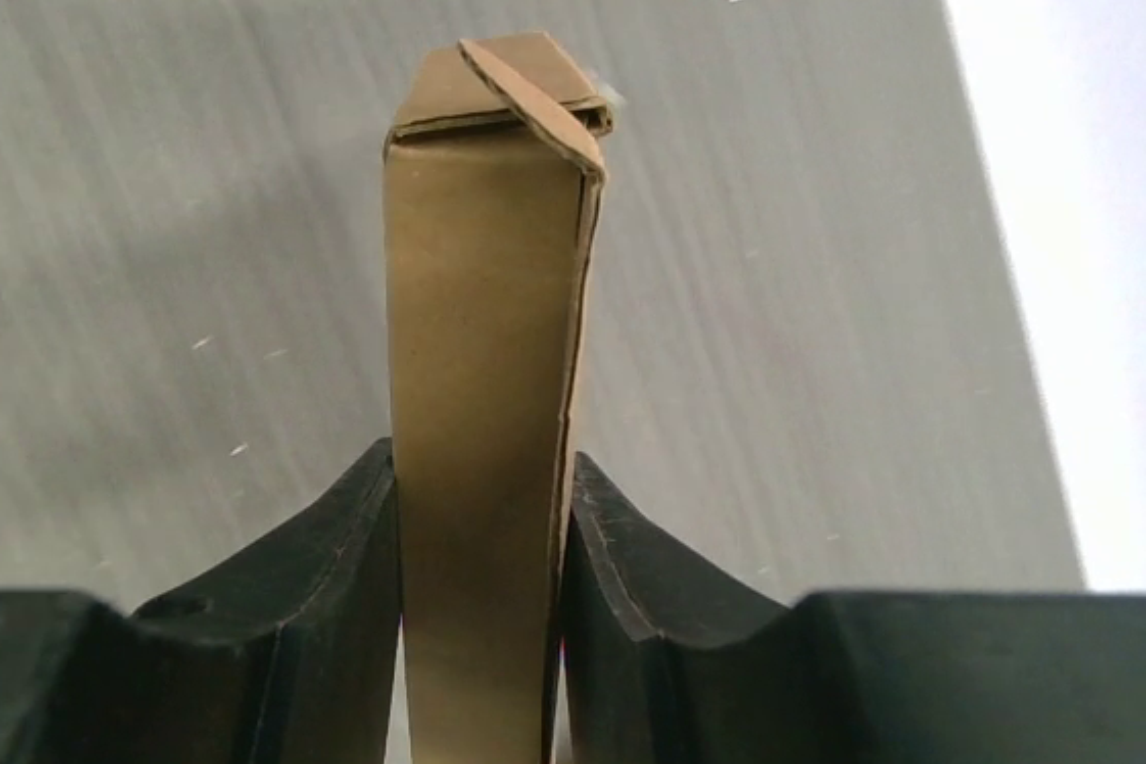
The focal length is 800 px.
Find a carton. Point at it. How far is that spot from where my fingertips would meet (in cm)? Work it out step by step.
Where the fingertips would meet: pixel (480, 461), depth ≈ 14.9 cm
Carton: pixel (495, 172), depth ≈ 9.6 cm
Ahead = object depth - fingertip depth = 9.6 - 14.9 = -5.3 cm
Right of the fingertips ≈ 0.3 cm
Down from the fingertips ≈ -4.1 cm
Distance = sqrt(ahead^2 + right^2 + down^2) = sqrt((-5.3)^2 + 0.3^2 + (-4.1)^2) = 6.7 cm
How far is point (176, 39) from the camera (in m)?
0.24
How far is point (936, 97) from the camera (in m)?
0.50
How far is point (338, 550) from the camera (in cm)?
9.2
